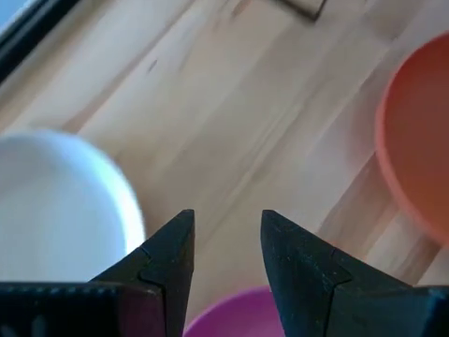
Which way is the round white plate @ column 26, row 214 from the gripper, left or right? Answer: left
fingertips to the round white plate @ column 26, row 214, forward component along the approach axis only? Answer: 14.6 centimeters
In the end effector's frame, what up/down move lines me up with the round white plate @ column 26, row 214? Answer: 7.5 centimeters down
